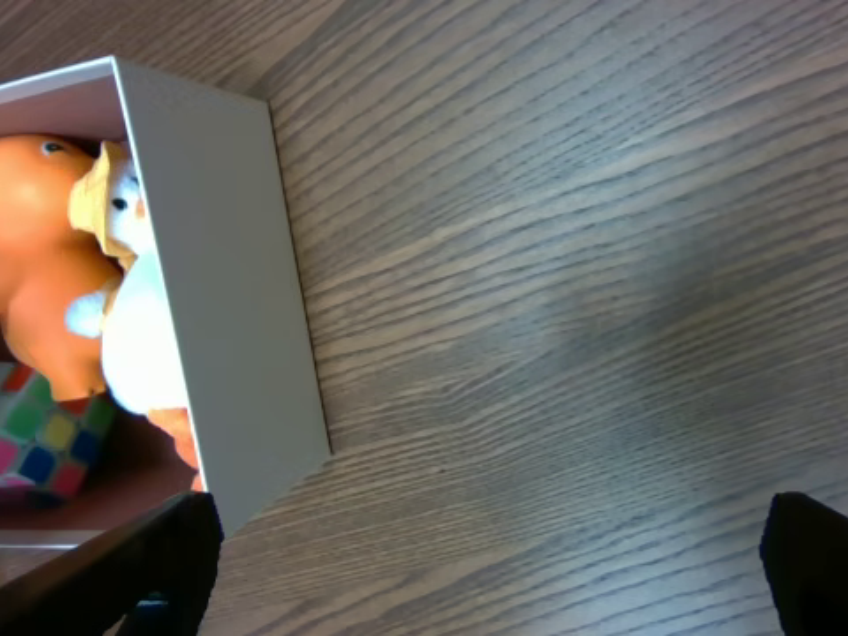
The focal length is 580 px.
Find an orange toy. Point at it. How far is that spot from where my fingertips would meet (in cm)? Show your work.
Where the fingertips would meet: pixel (481, 526), depth ≈ 9.5 cm
Orange toy: pixel (41, 265), depth ≈ 27.6 cm
Forward = object depth − fingertip depth = 27.6 − 9.5 = 18.1 cm
Right of the fingertips ≈ -21.4 cm
Down from the fingertips ≈ -5.9 cm
Straight-line distance = √(forward² + right² + down²) = √(18.1² + (-21.4)² + (-5.9)²) = 28.6 cm
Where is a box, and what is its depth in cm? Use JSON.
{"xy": [195, 126], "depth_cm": 23.3}
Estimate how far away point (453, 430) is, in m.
0.29
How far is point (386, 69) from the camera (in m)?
0.27
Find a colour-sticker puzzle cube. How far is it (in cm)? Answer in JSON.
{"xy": [18, 442], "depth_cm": 28.3}
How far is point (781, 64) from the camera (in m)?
0.23
